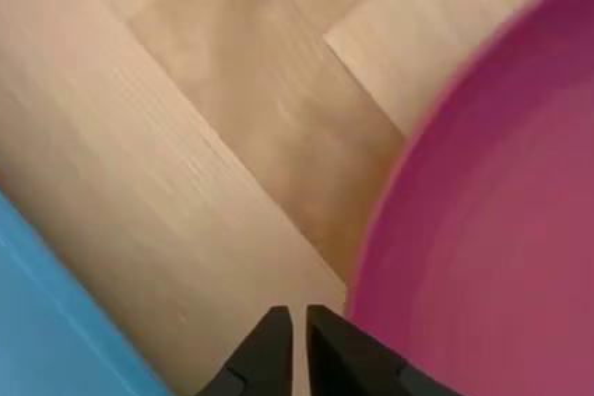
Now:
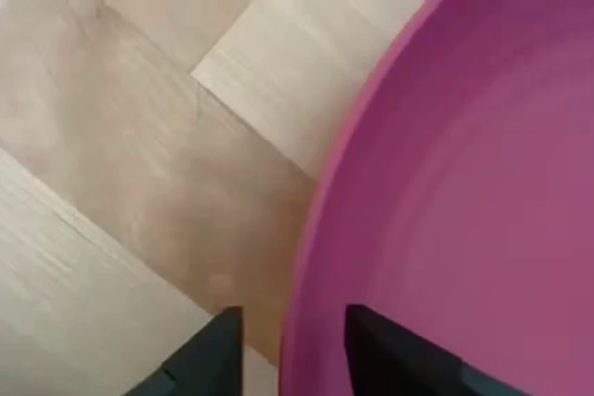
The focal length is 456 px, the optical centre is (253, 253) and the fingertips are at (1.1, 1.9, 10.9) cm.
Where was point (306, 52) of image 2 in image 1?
[422, 30]
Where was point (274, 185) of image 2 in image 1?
[372, 139]
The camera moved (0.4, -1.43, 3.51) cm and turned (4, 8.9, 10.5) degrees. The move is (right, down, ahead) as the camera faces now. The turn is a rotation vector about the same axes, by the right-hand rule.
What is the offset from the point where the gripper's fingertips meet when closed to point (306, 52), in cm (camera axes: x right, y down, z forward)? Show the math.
In image 1: (422, 30)
Lens distortion: small
Without the rotation = (422, 30) rotated by (-4, -8.9, -10.5) degrees = (305, 57)
Shift in y = 57 - 52 = 5 px, too small to triangulate
Depth ≈ 13.7 cm
Right of the camera = (x - centre x) × depth / focal length = (306 - 253) × 13.7 / 456 = 1.6 cm
Down from the camera = (y - centre y) × depth / focal length = (52 - 253) × 13.7 / 456 = -6.0 cm
Offset = (right, down, depth) - fingertips = (1.6, -6.0, 13.7) - (1.1, 1.9, 10.9) = (0.5, -7.9, 2.8) cm
Would closing now pinch that exact spot? no
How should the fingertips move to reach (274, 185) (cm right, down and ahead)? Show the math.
In image 1: (372, 139)
Lens distortion: small
Without the rotation = (372, 139) rotated by (-4, -8.9, -10.5) degrees = (279, 162)
Shift in y = 162 - 185 = -23 px
Pixels from centre = 162 - 253 = -91 px
Depth = (focal length × move down - pixels from centre × move ahead) / shift = (456 × (-1.43) - (-91) × 3.51) / (-23) = (-652.08 - (-319.41)) / (-23) = -332.67 / (-23) = 14.5 cm
Right of the camera = (x - centre x) × depth / focal length = (274 - 253) × 14.5 / 456 = 0.7 cm
Down from the camera = (y - centre y) × depth / focal length = (185 - 253) × 14.5 / 456 = -2.2 cm
Offset = (right, down, depth) - fingertips = (0.7, -2.2, 14.5) - (1.1, 1.9, 10.9) = (-0.4, -4.1, 3.6) cm
Would closing now pinch that exact spot? no
